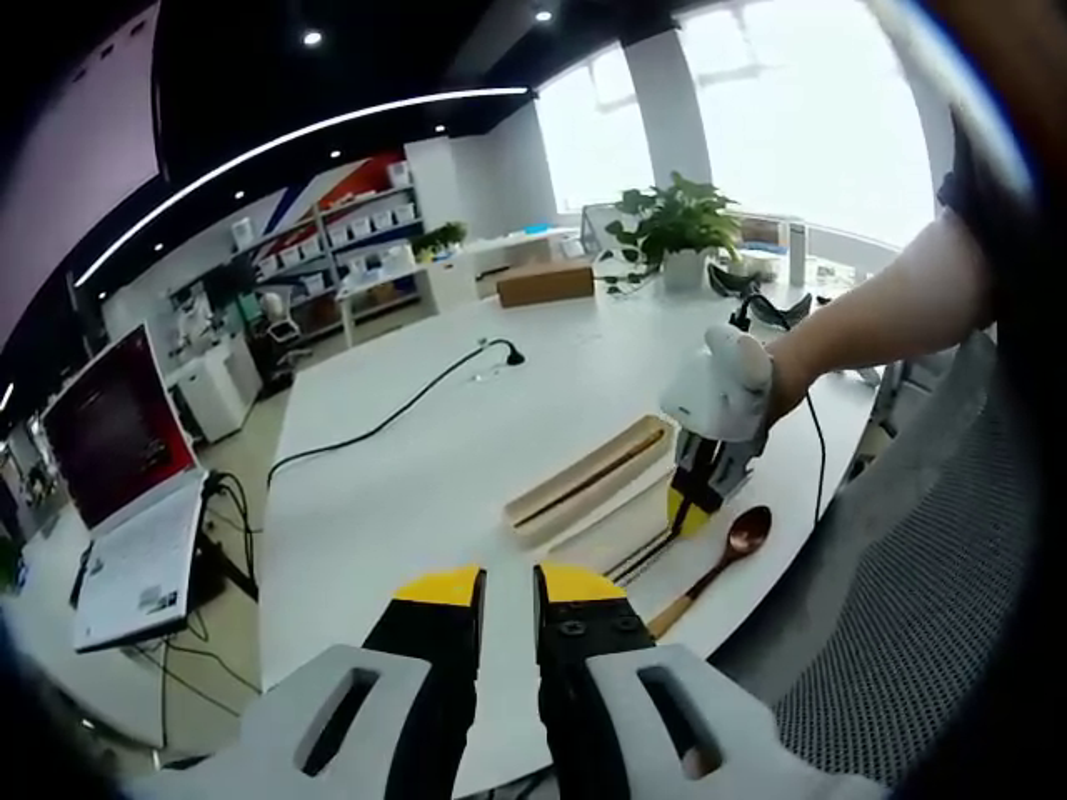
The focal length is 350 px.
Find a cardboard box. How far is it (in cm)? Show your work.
Position in the image: (527, 284)
Edges: (497, 289), (593, 275)
Span in the image = sqrt((593 - 497)^2 + (289 - 275)^2) = 97 px
Actual span ≈ 30.0 cm
Distance = focal length * actual span / span in the image = 350 * 30.0 / 97 = 108.2 cm
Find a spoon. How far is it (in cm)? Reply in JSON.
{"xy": [751, 529], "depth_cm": 27.6}
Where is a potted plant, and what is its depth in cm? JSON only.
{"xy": [684, 229], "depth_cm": 85.1}
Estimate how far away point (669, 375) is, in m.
0.572
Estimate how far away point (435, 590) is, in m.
0.089
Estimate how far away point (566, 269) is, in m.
1.020
